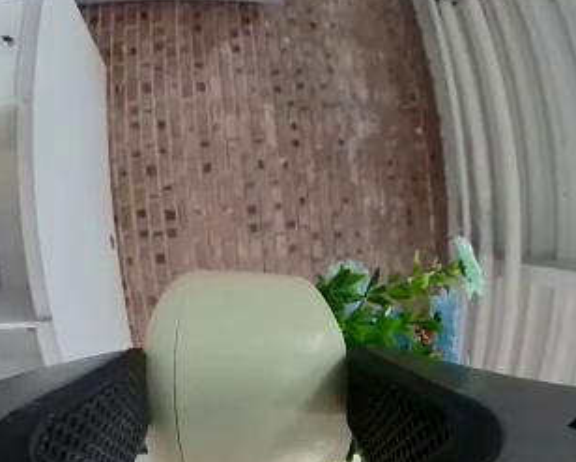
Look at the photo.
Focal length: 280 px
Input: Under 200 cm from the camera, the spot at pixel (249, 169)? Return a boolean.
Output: true
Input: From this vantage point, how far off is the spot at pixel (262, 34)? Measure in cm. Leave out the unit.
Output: 115.4
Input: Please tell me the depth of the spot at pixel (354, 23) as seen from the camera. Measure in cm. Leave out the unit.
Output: 132.4
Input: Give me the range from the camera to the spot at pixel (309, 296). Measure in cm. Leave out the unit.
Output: 10.0
